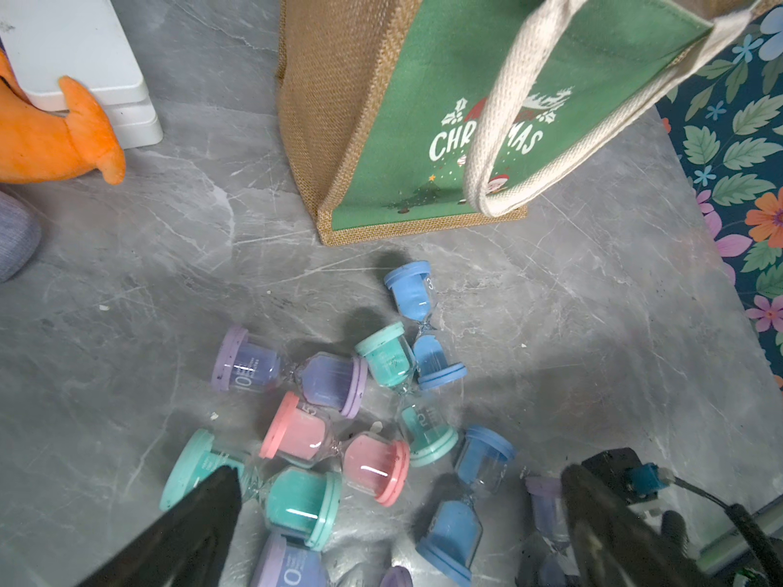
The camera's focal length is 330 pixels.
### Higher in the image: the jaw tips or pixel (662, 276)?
pixel (662, 276)

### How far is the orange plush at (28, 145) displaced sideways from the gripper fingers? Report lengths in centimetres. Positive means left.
23.1

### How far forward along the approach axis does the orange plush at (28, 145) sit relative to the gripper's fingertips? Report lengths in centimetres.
15.6

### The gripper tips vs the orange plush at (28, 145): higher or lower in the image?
lower

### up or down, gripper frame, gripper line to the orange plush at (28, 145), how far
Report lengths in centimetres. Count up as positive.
7.5

